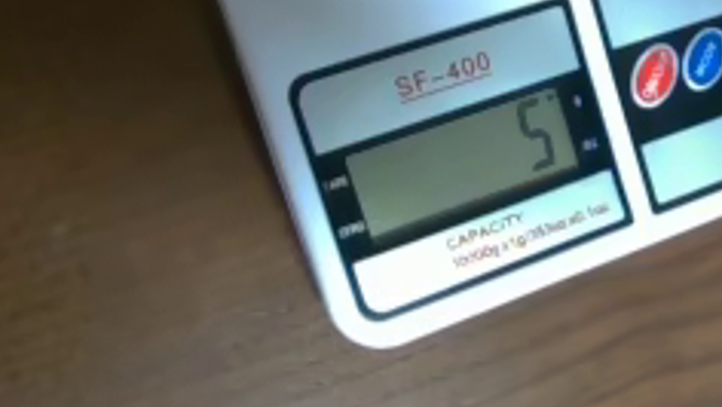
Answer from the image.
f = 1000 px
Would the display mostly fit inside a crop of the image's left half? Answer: no
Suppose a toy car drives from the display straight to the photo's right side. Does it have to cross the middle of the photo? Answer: no
